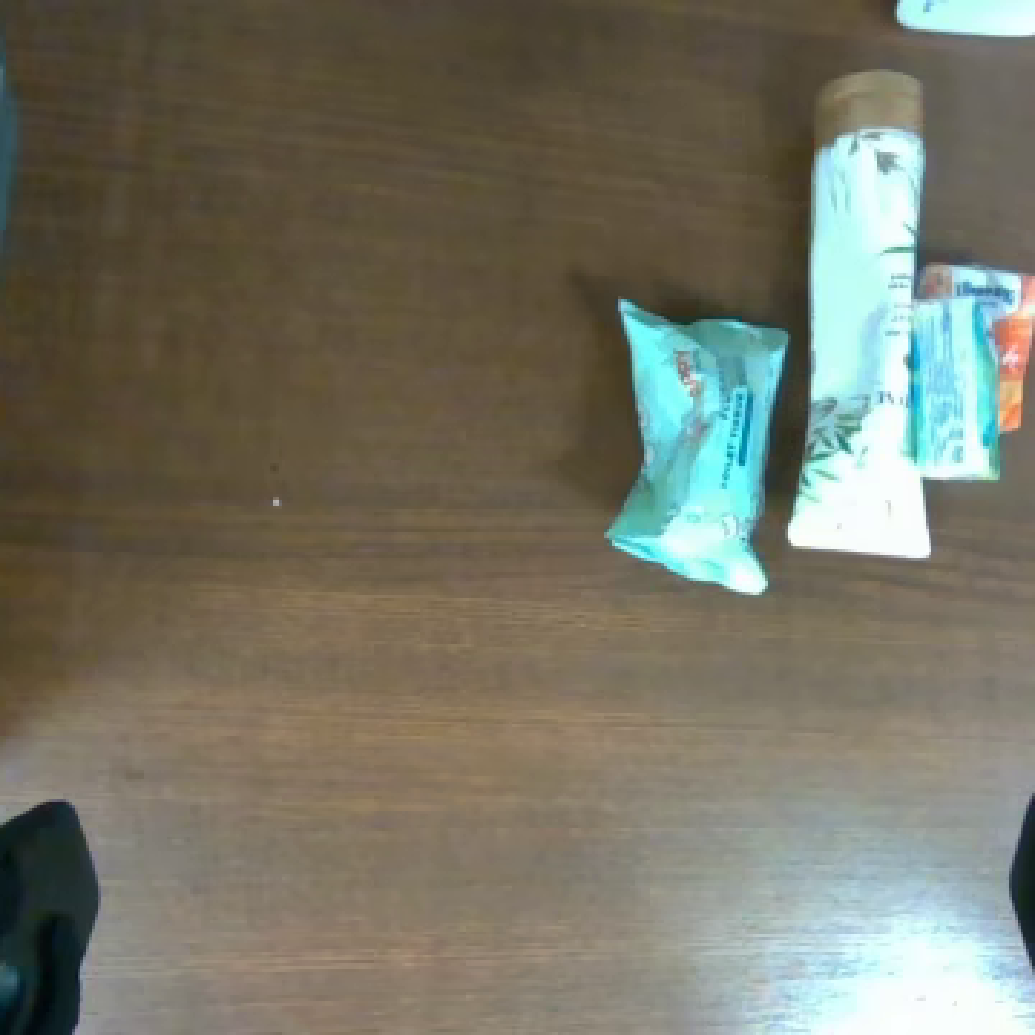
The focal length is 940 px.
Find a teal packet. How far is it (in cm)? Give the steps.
Position in the image: (708, 363)
Endpoints: (683, 573), (704, 324)
Span in the image = sqrt((704 - 683)^2 + (573 - 324)^2) = 250 px
Physical span ≈ 10.9 cm
Distance from the camera = focal length * physical span / span in the image = 940 * 10.9 / 250 = 41.0 cm
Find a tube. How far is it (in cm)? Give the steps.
Position in the image: (861, 516)
Endpoints: (859, 76), (859, 550)
Span in the image = 550 - 76 = 474 px
Physical span ≈ 21.0 cm
Distance from the camera = focal length * physical span / span in the image = 940 * 21.0 / 474 = 41.6 cm
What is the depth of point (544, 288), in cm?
42.9
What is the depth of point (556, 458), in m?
0.427
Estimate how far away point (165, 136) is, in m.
0.408
